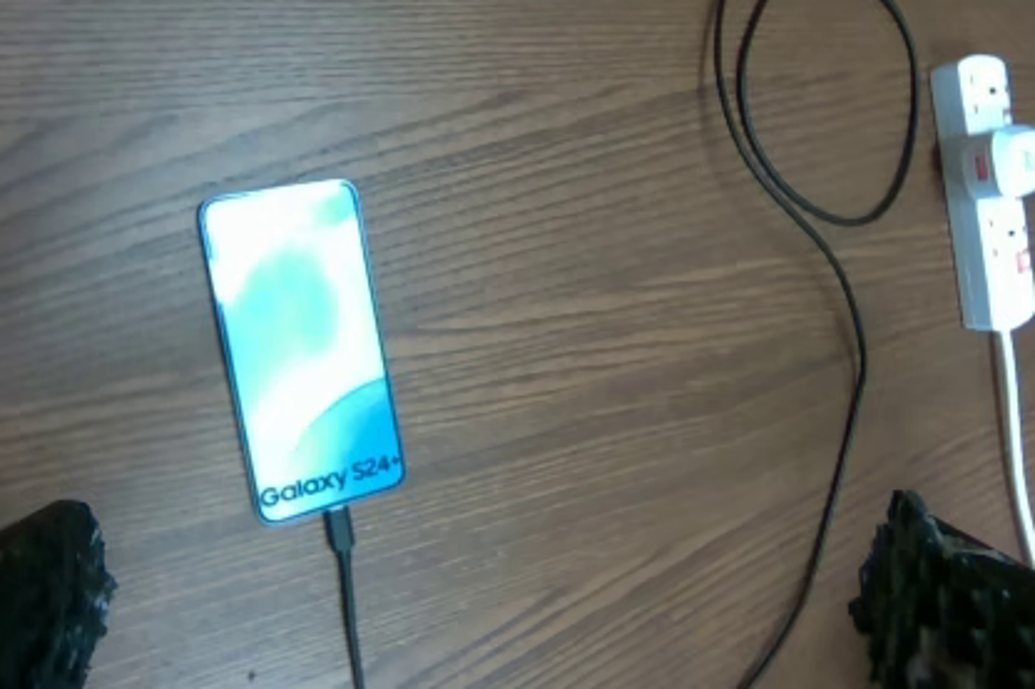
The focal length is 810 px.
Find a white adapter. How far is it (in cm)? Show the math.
Location: (991, 150)
Opposite edges: (985, 56), (1022, 325)
Span in the image = √((1022 − 985)² + (325 − 56)²) = 272 px
Real span ≈ 20.6 cm
Depth = focal length × real span ÷ span in the image = 810 × 20.6 ÷ 272 = 61.3 cm
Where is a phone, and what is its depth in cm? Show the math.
Location: (284, 235)
Opposite edges: (276, 189), (330, 506)
Span in the image = √((330 − 276)² + (506 − 189)²) = 322 px
Real span ≈ 15.6 cm
Depth = focal length × real span ÷ span in the image = 810 × 15.6 ÷ 322 = 39.2 cm
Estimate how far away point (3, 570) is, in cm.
7.7
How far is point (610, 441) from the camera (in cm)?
48.0
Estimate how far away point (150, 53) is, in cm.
37.2
